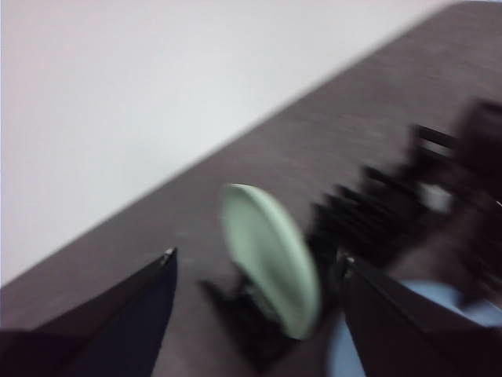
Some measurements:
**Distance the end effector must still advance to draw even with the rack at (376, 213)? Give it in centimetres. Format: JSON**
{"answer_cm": 30.5}

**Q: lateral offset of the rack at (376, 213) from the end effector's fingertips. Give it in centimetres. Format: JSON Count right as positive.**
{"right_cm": 15.5}

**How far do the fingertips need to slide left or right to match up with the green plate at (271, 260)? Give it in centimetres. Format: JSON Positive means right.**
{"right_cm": 1.8}

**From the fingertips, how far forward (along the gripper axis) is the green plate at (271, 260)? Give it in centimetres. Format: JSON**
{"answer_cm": 28.6}

